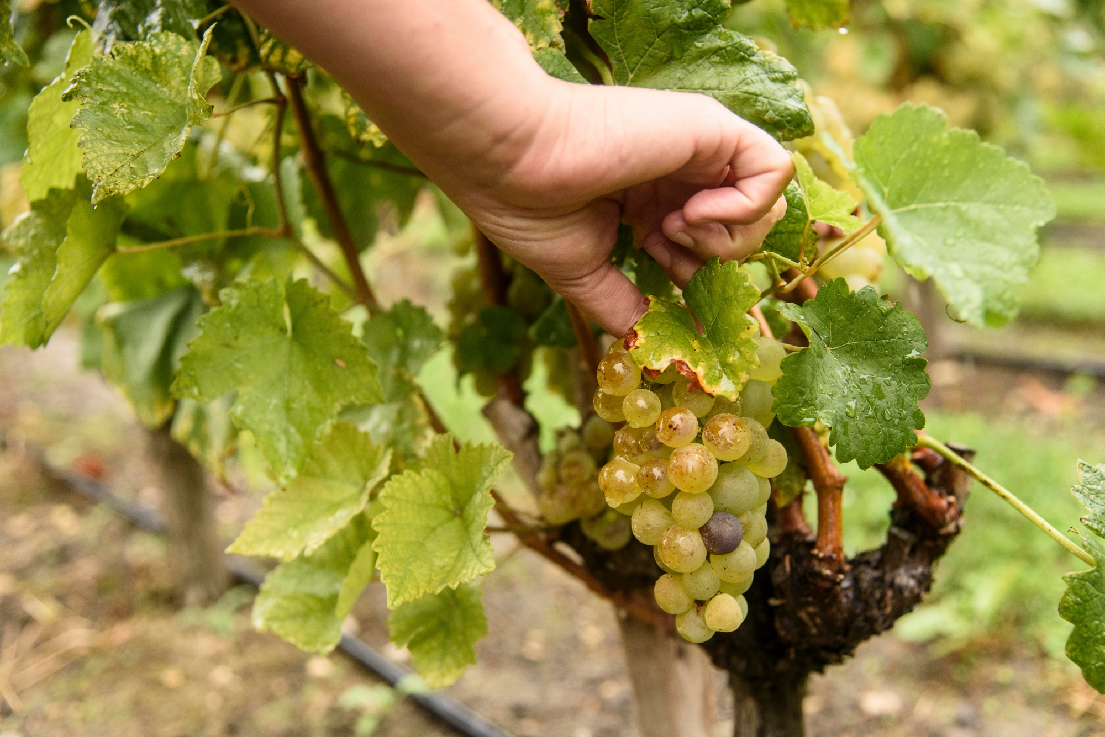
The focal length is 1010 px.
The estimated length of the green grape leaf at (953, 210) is 3.3 inches.
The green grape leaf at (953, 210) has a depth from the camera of 14.7 inches.
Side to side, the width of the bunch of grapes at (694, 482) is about 3.0 inches.
